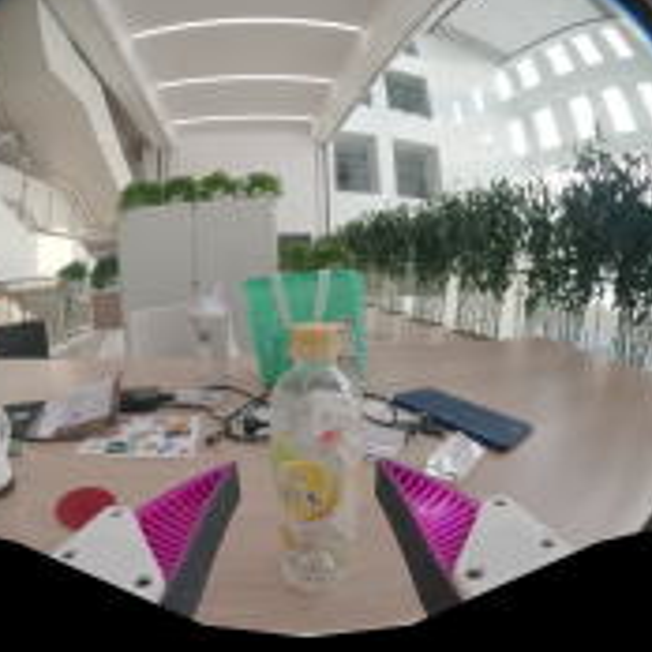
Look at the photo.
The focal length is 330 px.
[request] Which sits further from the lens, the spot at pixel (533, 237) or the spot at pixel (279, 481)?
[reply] The spot at pixel (533, 237)
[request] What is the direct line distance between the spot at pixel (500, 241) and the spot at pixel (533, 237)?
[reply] 0.38 m
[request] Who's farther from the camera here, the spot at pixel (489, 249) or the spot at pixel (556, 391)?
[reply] The spot at pixel (489, 249)
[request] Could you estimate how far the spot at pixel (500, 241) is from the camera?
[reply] 2.59 m
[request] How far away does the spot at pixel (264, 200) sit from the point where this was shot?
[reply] 2.90 m
